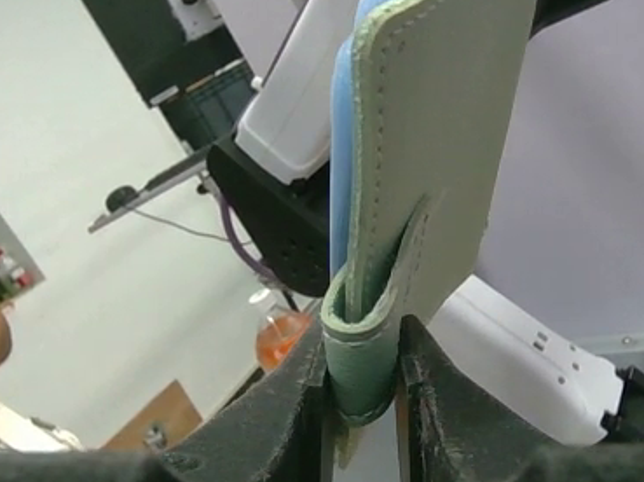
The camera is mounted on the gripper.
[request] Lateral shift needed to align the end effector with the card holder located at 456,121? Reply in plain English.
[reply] The TCP must translate sideways to align with the card holder located at 456,121, by 1.9 centimeters to the right.
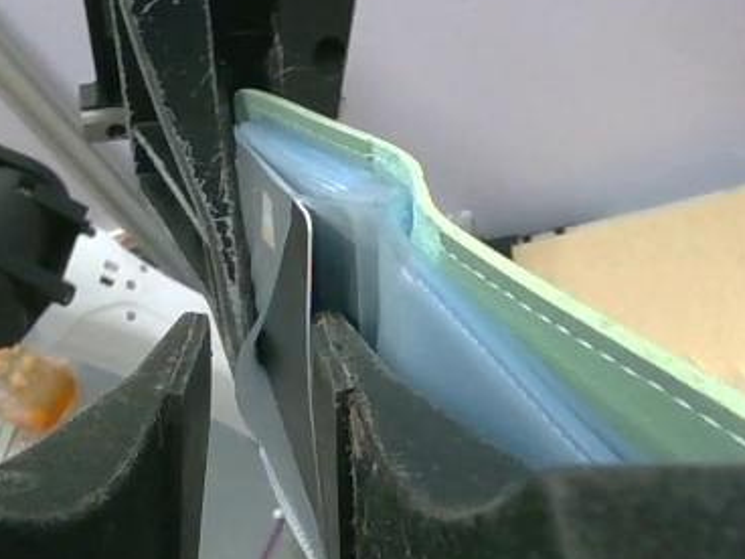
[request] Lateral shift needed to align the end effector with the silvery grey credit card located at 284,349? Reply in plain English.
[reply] The TCP must translate sideways to align with the silvery grey credit card located at 284,349, by 0.5 centimeters to the right.
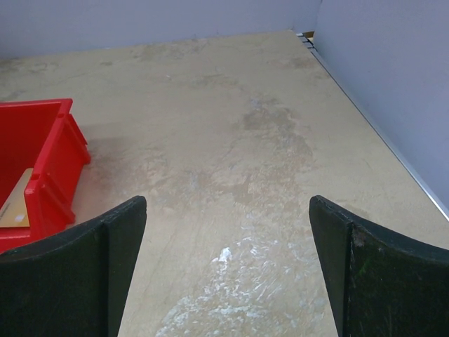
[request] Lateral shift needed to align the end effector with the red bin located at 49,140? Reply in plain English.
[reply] The TCP must translate sideways to align with the red bin located at 49,140, by 18.1 centimeters to the left.
